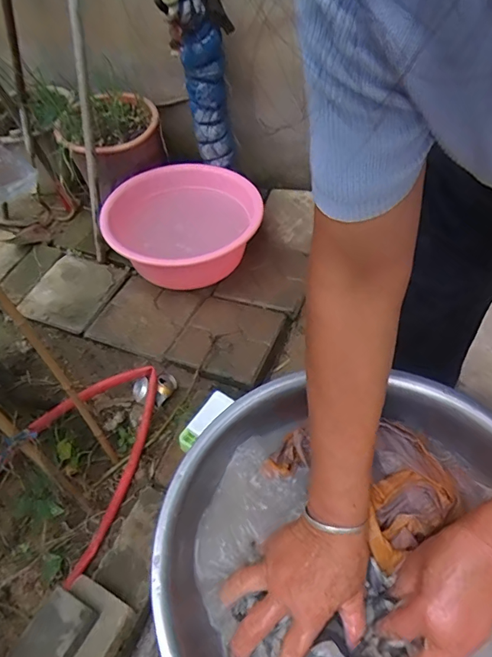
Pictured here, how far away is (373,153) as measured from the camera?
282mm

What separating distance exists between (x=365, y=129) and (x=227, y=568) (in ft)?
1.31

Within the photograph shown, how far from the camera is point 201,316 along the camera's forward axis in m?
1.26

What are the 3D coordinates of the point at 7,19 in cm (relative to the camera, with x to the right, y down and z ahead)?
(-65.8, -85.1, 126.9)

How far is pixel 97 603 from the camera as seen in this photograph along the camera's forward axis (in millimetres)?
738

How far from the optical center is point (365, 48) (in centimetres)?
23.8

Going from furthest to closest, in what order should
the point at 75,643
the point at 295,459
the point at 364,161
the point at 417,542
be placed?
the point at 75,643 > the point at 295,459 > the point at 417,542 > the point at 364,161

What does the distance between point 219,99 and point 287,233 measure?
428mm

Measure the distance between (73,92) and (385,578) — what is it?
70.42 inches

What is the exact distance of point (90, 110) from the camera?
4.462ft

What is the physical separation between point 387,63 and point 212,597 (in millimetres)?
448

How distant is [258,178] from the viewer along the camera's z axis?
1522mm

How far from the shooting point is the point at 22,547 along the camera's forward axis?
2.864 feet

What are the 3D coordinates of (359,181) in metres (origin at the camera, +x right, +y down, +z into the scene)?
(0.074, -0.096, 0.301)

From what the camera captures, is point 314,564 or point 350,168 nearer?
point 350,168

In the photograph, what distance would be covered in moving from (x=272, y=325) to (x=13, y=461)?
0.68 m

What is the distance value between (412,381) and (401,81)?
0.32 meters

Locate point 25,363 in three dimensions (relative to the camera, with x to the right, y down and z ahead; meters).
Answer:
(-0.578, 0.091, 1.206)

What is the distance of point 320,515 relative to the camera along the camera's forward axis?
40.2cm

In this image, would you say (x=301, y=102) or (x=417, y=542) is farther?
(x=301, y=102)

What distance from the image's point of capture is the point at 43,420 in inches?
39.63

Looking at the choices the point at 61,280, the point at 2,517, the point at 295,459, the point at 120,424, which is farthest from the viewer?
the point at 61,280

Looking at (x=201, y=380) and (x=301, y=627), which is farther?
(x=201, y=380)
